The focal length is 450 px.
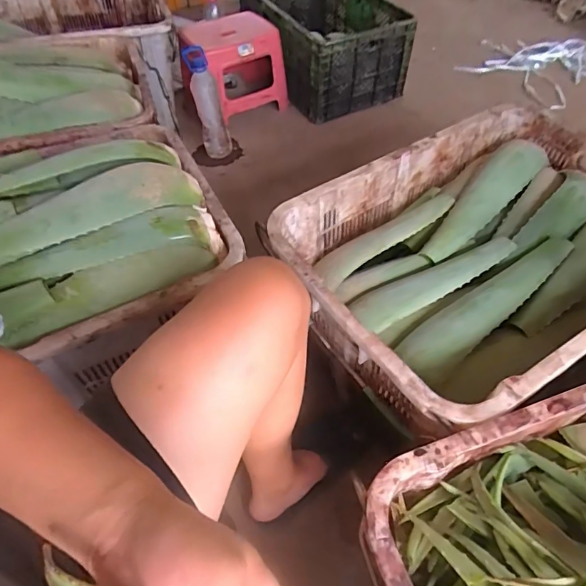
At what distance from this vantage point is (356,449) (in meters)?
0.887

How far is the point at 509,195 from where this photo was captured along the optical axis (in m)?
0.907

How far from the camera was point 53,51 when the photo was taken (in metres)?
1.121

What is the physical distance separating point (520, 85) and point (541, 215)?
1.364m

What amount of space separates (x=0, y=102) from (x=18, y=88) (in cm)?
4.9

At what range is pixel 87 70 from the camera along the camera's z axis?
1.095 m

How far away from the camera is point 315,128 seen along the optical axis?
1606 millimetres

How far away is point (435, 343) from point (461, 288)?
156 mm

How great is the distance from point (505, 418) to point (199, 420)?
0.360 m

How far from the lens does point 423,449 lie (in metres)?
0.516

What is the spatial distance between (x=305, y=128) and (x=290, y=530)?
1.283 m

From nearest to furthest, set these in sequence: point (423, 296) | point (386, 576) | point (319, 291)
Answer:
point (386, 576), point (319, 291), point (423, 296)

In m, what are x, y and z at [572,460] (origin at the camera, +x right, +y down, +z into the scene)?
(0.327, 0.195, 0.530)

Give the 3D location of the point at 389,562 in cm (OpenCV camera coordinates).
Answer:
(9.5, 26.7, 44.9)

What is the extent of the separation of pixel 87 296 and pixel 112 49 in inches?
34.30

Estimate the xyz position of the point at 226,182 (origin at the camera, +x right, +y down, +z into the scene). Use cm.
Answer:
(-21.2, -35.1, 144.8)

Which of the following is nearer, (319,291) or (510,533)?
(510,533)

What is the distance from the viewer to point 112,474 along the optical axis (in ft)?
0.918

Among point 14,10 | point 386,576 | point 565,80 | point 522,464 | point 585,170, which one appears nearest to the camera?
point 386,576

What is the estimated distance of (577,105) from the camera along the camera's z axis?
1.885m

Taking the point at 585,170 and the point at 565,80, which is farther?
the point at 565,80

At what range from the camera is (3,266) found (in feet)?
2.169

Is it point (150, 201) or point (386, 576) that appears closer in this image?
point (386, 576)
